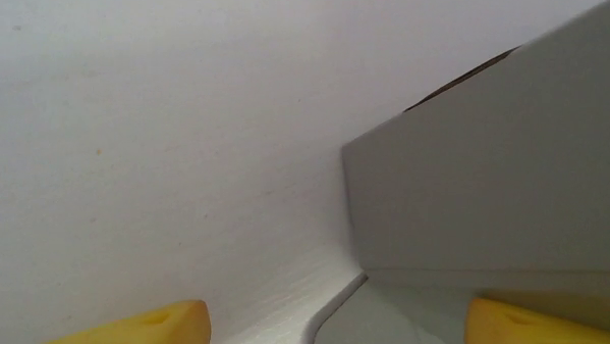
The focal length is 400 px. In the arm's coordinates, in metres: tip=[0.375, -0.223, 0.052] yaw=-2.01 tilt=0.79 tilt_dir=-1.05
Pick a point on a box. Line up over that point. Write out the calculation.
Box: at (509, 162)
Going straight down, the gripper lands at: (278, 302)
Offset right in the image ≈ 0.019 m
Offset up in the image ≈ 0.033 m
Image right, in the arm's axes = (cos(yaw), sin(yaw)) = (cos(-2.01), sin(-2.01)) = (-0.425, -0.905)
Image up, in the arm's axes = (-sin(yaw), cos(yaw)) = (0.905, -0.425)
Move = offset right · image right + offset up · image up = 0.019 · (-0.425, -0.905) + 0.033 · (0.905, -0.425) = (0.022, -0.031) m
New position = tip + move = (0.375, -0.223) + (0.022, -0.031) = (0.397, -0.254) m
Length of the move = √(0.022² + (-0.031)²) = 0.038 m
Lined up before moving (within 0.02 m)? 0.038 ≥ 0.02, so no
